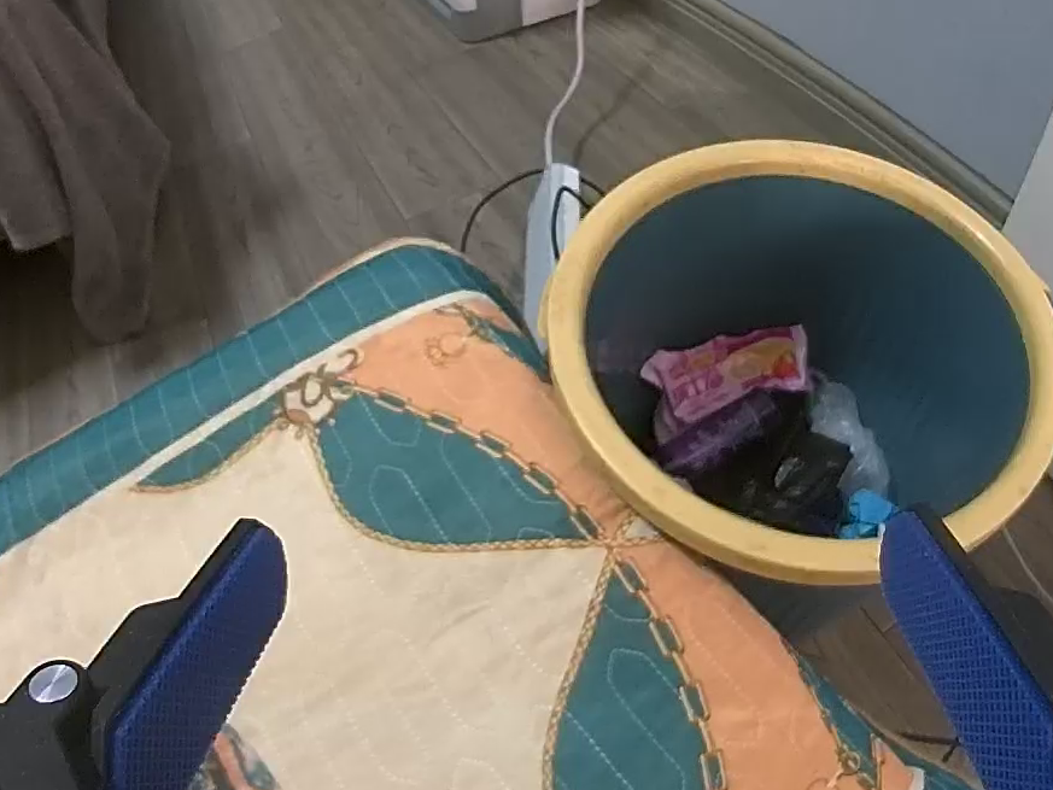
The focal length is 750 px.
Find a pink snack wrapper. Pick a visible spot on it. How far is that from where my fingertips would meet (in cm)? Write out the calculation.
Where the fingertips would meet: pixel (587, 508), depth ≈ 13.1 cm
Pink snack wrapper: pixel (703, 380), depth ≈ 50.7 cm
Ahead = object depth − fingertip depth = 50.7 − 13.1 = 37.6 cm
Right of the fingertips ≈ 8.0 cm
Down from the fingertips ≈ 1.0 cm
Total distance = √(ahead² + right² + down²) = √(37.6² + 8.0² + 1.0²) = 38.5 cm
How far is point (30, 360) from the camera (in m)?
0.675
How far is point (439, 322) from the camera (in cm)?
37.8
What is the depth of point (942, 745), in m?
0.420
